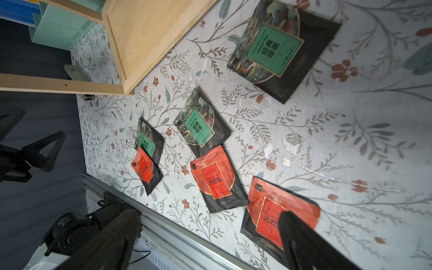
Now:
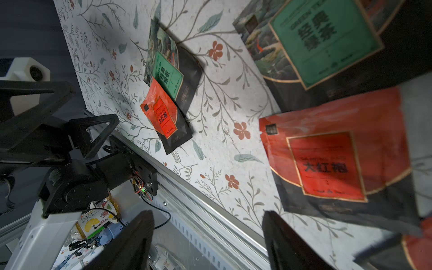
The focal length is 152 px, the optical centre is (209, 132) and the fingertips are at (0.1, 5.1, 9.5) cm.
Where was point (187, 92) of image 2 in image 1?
[158, 152]
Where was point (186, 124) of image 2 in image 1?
[158, 171]
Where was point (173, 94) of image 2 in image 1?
[150, 154]
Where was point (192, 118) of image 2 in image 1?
[161, 167]
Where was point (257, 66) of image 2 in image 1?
[184, 139]
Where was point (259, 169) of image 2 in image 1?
[196, 190]
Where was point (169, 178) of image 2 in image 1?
[150, 217]
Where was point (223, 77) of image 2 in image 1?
[173, 143]
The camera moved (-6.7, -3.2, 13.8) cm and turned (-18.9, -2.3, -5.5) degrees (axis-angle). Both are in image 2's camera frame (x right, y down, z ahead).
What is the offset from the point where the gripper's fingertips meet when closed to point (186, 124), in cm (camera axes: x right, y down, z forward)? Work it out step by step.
In image 1: (158, 171)
Lens distortion: small
With the camera's turn undone = (158, 171) rotated by (18.9, 2.3, 5.5) degrees = (165, 115)
Disparity in x = 165 - 186 = -21 px
Pixels from centre = 165 - 209 = -44 px
Depth = (focal length * move right - pixels from centre * move ahead) / disparity = (152 * (-6.7) - (-44) * 13.8) / (-21) = (-1018.4 - (-607.2)) / (-21) = -411.2 / (-21) = 19.6 cm
Right of the camera = (x - centre x) * depth / focal length = (186 - 209) * 19.6 / 152 = -3.0 cm
Down from the camera = (y - centre y) * depth / focal length = (124 - 132) * 19.6 / 152 = -1.0 cm
From the fingertips = (right, down, depth) - fingertips = (-3.0, -1.0, 19.6) - (0.1, 5.1, 9.5) = (-3.1, -6.1, 10.1) cm
Would the fingertips close on that exact spot? no
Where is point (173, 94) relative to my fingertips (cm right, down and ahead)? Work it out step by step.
In image 1: (150, 154)
Lens distortion: small
With the camera's turn undone = (150, 154) rotated by (18.9, 2.3, 5.5) degrees = (157, 98)
Disparity in x = 157 - 173 = -16 px
Pixels from centre = 157 - 209 = -52 px
Depth = (focal length * move right - pixels from centre * move ahead) / disparity = (152 * (-6.7) - (-52) * 13.8) / (-16) = (-1018.4 - (-717.6)) / (-16) = -300.8 / (-16) = 18.8 cm
Right of the camera ≈ -4.5 cm
Down from the camera ≈ -4.4 cm
From the fingertips = (right, down, depth) - fingertips = (-4.5, -4.4, 18.8) - (0.1, 5.1, 9.5) = (-4.6, -9.5, 9.3) cm
Would the fingertips close on that exact spot? no
